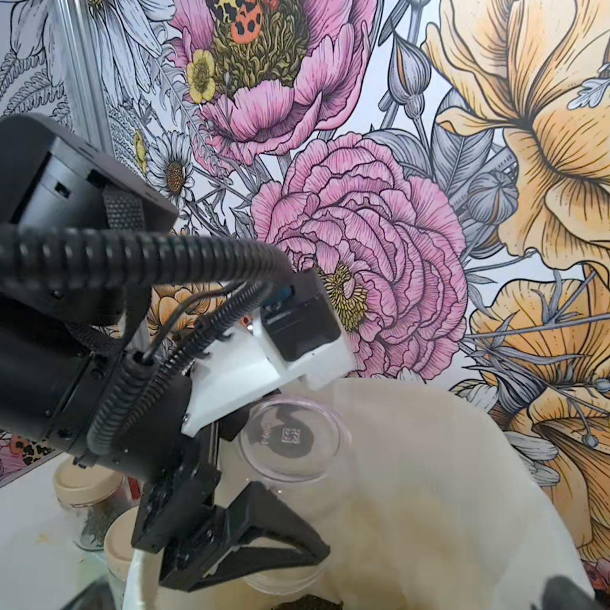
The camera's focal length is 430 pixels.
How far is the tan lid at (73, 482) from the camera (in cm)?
52.5
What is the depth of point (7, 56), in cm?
60.3
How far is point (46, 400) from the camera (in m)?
0.190
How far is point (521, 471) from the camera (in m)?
0.294
